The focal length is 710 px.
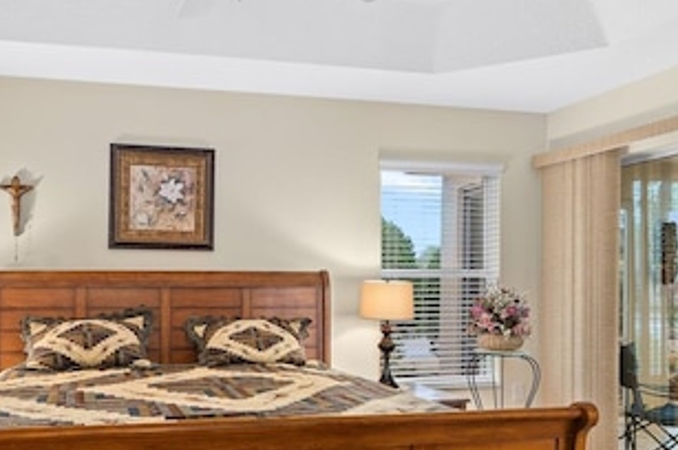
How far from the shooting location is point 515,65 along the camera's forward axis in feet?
14.5

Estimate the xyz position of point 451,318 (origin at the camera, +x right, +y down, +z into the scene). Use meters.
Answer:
(0.80, 0.70, 5.32)

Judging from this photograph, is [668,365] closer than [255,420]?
No

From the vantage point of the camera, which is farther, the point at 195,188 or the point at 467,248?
the point at 467,248

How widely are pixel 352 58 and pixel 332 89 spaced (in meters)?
0.48

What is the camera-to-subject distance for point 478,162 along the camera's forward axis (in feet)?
17.8

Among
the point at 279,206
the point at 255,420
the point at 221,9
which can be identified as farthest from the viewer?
the point at 279,206

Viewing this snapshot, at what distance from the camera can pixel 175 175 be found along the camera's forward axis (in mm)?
4581

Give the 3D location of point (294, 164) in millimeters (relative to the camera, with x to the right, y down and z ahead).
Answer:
(-317, -398, 4904)

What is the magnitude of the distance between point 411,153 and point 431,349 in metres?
1.41

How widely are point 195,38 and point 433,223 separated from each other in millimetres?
2252

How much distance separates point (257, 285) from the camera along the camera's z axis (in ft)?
15.1

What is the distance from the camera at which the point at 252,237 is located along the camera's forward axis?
15.6ft

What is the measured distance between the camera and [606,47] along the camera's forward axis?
425cm

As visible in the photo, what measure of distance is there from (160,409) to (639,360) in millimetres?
3474

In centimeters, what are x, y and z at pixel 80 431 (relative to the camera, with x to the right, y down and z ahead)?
(-73, 58, 188)

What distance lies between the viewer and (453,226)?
17.9 ft

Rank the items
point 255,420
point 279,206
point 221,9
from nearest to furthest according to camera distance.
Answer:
point 255,420 < point 221,9 < point 279,206

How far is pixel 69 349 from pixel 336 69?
88.8 inches

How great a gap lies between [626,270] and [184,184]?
2.96 meters

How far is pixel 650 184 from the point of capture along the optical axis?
498 cm

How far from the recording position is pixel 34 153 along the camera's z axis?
4.29 metres
